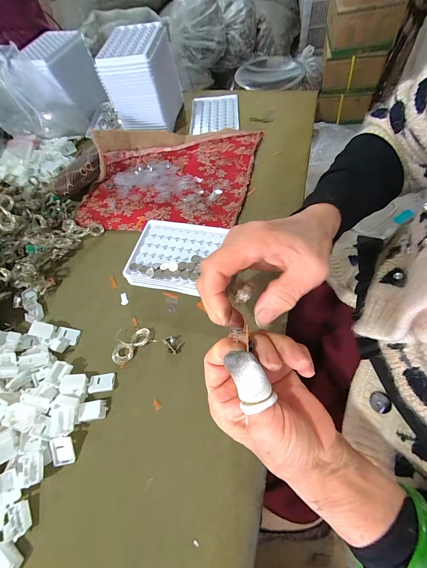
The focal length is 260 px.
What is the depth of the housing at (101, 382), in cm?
29.7
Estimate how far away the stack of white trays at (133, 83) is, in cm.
48.6
